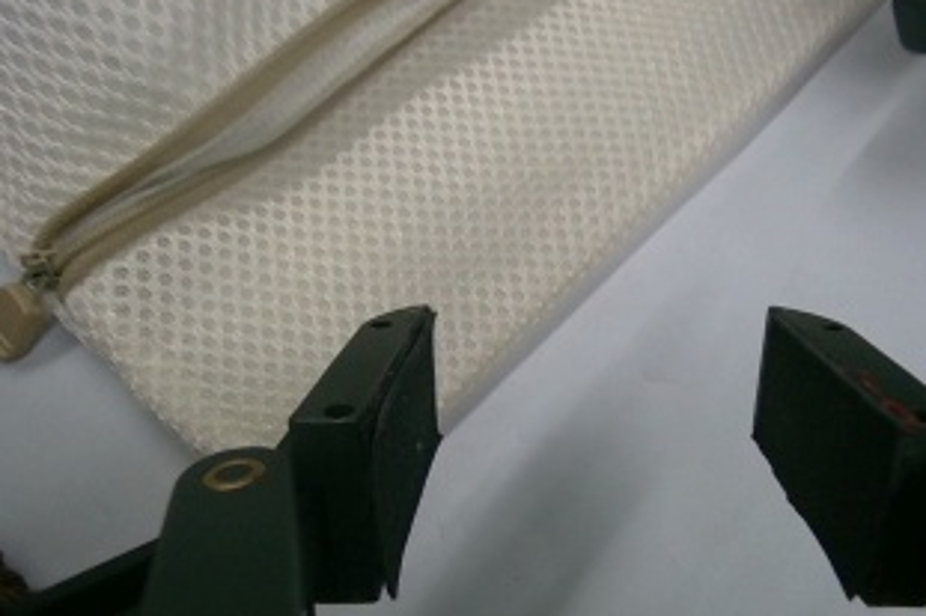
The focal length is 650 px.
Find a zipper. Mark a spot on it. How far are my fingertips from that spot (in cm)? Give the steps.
Where the fingertips would meet: pixel (591, 367), depth ≈ 11.4 cm
Zipper: pixel (218, 147), depth ≈ 13.7 cm
Forward = object depth - fingertip depth = 13.7 - 11.4 = 2.3 cm
Right of the fingertips ≈ -7.7 cm
Down from the fingertips ≈ -4.5 cm
Total distance = √(forward² + right² + down²) = √(2.3² + (-7.7)² + (-4.5)²) = 9.2 cm
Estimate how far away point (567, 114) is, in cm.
16.4
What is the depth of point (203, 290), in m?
0.14
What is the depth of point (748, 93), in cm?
17.4
